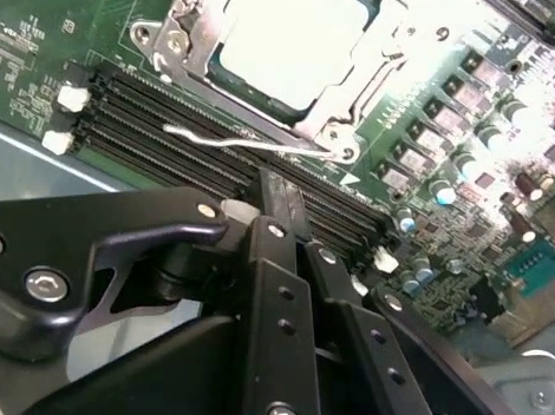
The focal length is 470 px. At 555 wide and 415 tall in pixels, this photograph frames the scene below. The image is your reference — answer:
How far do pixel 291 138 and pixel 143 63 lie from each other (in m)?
0.07

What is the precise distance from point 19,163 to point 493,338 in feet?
0.75

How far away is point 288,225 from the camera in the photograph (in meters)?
0.13

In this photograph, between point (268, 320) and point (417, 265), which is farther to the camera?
point (417, 265)

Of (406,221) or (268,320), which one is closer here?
(268,320)

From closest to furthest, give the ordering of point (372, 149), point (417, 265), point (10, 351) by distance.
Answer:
point (10, 351)
point (372, 149)
point (417, 265)

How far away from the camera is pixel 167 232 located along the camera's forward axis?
0.10 meters

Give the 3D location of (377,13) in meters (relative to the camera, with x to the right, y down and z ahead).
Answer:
(0.034, -0.066, 0.166)

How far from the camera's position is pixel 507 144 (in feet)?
0.63

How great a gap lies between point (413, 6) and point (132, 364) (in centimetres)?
15.5

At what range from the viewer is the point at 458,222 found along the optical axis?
0.22 metres

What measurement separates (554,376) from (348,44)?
155mm

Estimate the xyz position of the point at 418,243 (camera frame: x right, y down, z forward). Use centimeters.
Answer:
(6.6, 1.7, 22.8)

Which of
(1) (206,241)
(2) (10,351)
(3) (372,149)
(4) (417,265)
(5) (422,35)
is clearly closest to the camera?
(2) (10,351)

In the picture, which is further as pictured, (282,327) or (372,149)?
(372,149)

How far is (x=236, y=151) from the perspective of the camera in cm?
19.5

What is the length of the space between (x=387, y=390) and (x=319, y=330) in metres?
0.03

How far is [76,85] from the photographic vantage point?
168 mm

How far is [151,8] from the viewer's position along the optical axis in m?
0.17

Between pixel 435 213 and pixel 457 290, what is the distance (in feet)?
0.17

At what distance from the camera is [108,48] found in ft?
0.58

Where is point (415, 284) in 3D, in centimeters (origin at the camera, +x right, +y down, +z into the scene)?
(6.6, 3.8, 23.2)

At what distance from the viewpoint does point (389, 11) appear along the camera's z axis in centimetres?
16.6
